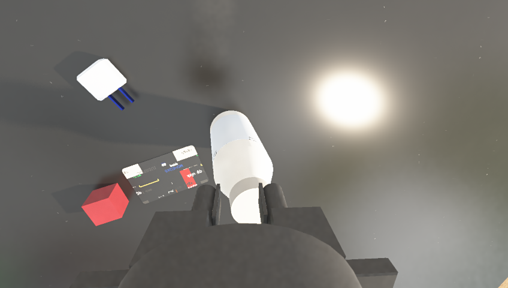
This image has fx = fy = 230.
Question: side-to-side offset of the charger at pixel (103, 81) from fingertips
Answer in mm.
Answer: I need to move sideways to line up with the charger at pixel (103, 81), and the move is 120 millimeters to the left.

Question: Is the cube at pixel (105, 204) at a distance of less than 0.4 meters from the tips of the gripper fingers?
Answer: Yes

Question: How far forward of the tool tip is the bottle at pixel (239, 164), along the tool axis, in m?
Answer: The remaining forward travel before the fingers are even with the bottle at pixel (239, 164) is 0.047 meters.

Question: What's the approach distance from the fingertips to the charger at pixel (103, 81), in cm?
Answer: Projected onto the approach axis, the distance from the fingertips to the charger at pixel (103, 81) comes to 12.2 centimeters.

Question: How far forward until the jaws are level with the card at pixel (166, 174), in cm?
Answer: Depth-wise, along the approach, the card at pixel (166, 174) lies in front of the fingers by 15.0 centimeters.

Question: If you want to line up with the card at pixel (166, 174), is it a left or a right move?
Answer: The card at pixel (166, 174) is positioned to the gripper's left.

